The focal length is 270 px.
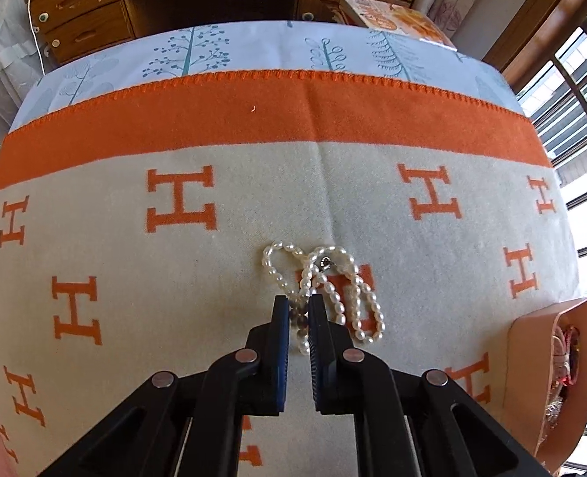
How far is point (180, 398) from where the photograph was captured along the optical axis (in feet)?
0.213

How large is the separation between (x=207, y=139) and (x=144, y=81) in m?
0.101

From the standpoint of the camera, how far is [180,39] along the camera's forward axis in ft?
0.656

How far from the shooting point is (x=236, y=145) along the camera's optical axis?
0.169 meters

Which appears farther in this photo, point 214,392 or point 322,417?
point 322,417

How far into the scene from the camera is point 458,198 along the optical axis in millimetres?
178

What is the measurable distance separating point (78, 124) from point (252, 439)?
273 mm

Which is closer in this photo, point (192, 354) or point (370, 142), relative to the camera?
point (192, 354)

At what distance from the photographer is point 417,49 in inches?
9.20

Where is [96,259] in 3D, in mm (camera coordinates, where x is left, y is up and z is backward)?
(126, -14, -139)

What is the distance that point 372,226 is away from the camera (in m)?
0.164

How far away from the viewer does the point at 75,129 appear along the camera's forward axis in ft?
0.528

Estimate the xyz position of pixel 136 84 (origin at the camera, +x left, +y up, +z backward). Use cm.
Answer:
(13.8, 13.6, -17.9)

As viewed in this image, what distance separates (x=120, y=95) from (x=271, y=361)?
0.775ft

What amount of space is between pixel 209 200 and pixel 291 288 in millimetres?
71

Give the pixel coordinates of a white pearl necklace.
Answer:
[306, 275]

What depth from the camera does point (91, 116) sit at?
0.165 meters

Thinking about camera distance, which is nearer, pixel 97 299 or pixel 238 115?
pixel 97 299
